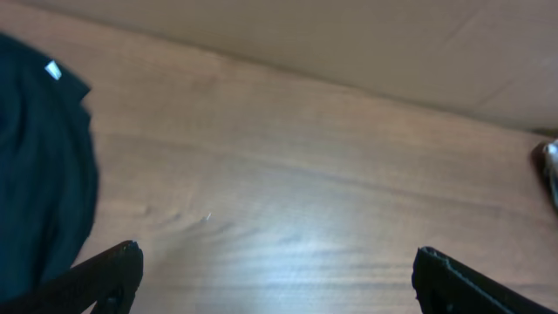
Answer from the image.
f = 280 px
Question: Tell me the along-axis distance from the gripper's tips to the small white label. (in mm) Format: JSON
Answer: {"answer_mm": 311}

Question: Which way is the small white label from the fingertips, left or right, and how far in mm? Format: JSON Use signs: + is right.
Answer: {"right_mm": -302}

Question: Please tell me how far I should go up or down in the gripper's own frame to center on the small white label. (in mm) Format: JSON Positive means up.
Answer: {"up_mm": 16}

